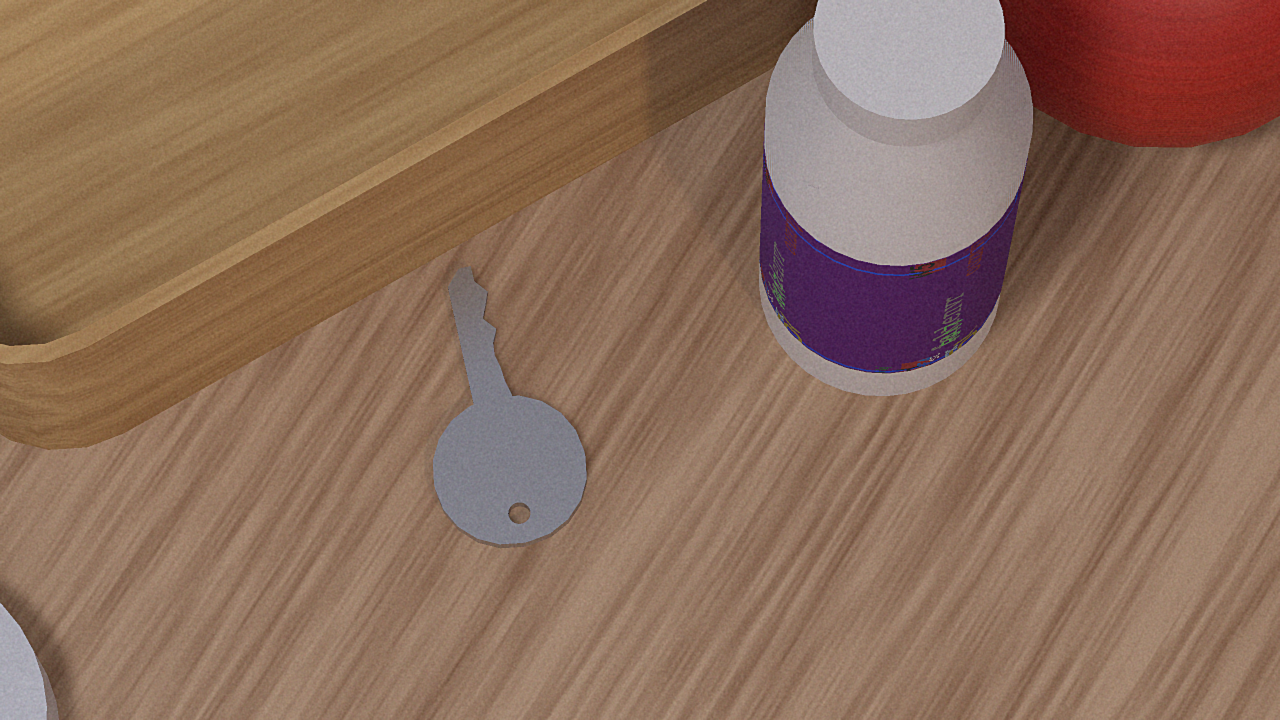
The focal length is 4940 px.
Input: I'm trying to figure out how much farther back the spot at pixel (799, 7) is than the spot at pixel (956, 14). Any idea? Answer in a sentence.
Output: The depth of the spot at pixel (799, 7) minus the depth of the spot at pixel (956, 14) comes out to 118 mm.
Input: Where along the depth axis is the bottle near (891, 189), counting from the camera? Answer in a sentence.
Output: The distance from the camera to the bottle near (891, 189) is 795 mm.
Input: Say the depth of the key near (503, 445). Answer in a sentence.
Output: The camera sees the key near (503, 445) at a depth of 889 mm.
Input: Give the depth of the spot at pixel (1154, 112) relative to the camera. Answer in a sentence.
Output: The spot at pixel (1154, 112) appears at a camera distance of 860 mm.
Input: What is the Euclidean distance between the bottle near (891, 189) and the spot at pixel (956, 14)? Answer in a sentence.
Output: A string stretched from the bottle near (891, 189) to the spot at pixel (956, 14) would measure 35 mm.
Input: Using depth, how far is the key near (503, 445) from the spot at pixel (625, 267)? Answer in a sentence.
Output: The Euclidean distance from the key near (503, 445) to the spot at pixel (625, 267) measures 41 mm.
Input: Find the depth of the spot at pixel (625, 267). Answer in a sentence.
Output: In this image, the depth of the spot at pixel (625, 267) is roughly 902 mm.
Input: Measure the spot at pixel (799, 7) to the spot at pixel (1259, 677), straight line. Answer in a sentence.
Output: The real-world distance between the spot at pixel (799, 7) and the spot at pixel (1259, 677) is approximately 146 mm.
